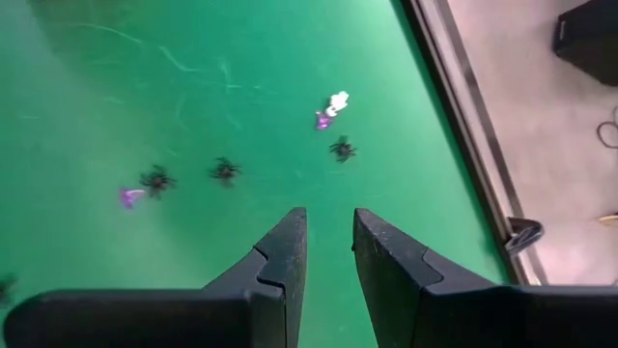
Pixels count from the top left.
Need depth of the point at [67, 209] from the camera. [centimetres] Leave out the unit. 29
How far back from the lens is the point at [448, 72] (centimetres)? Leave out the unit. 44
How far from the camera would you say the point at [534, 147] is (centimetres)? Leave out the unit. 175
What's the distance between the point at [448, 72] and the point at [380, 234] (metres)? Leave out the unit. 0.43
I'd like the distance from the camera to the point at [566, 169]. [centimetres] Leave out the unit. 183
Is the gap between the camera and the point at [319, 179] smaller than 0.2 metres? no
